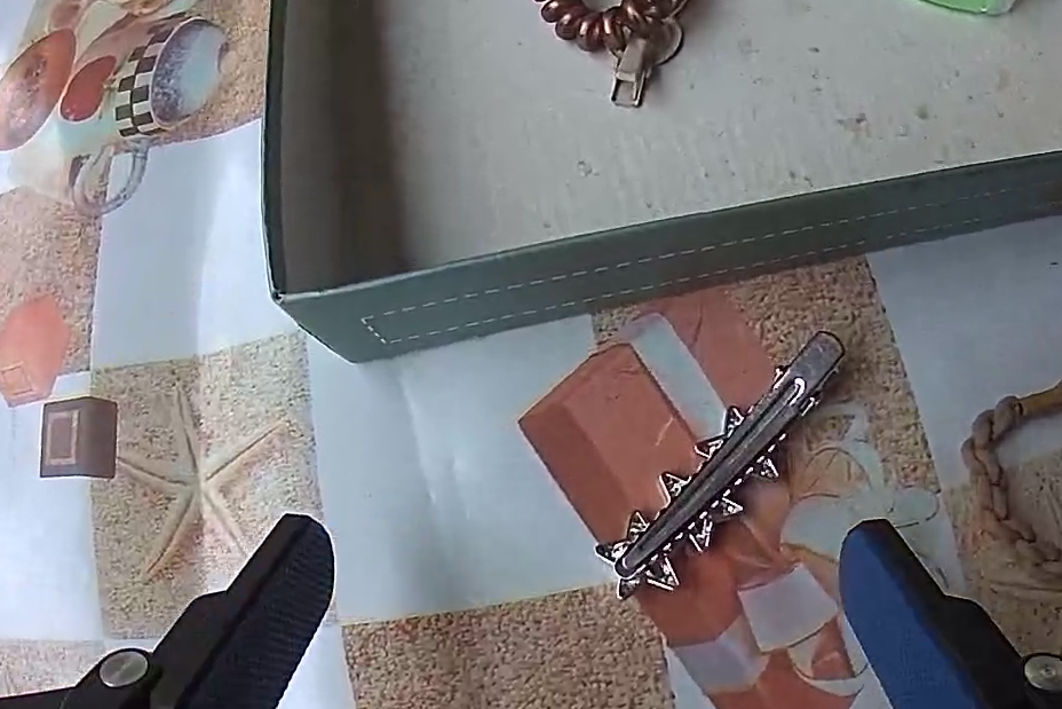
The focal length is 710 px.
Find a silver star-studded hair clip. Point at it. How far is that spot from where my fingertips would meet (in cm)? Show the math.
Where the fingertips would meet: pixel (580, 515), depth ≈ 13.1 cm
Silver star-studded hair clip: pixel (698, 501), depth ≈ 12.8 cm
Ahead = object depth - fingertip depth = 12.8 - 13.1 = -0.3 cm
Right of the fingertips ≈ 2.2 cm
Down from the fingertips ≈ -0.3 cm
Total distance = sqrt(ahead^2 + right^2 + down^2) = sqrt((-0.3)^2 + 2.2^2 + (-0.3)^2) = 2.2 cm
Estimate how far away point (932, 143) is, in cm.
15.6
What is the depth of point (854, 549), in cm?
10.5
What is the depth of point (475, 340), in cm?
14.8
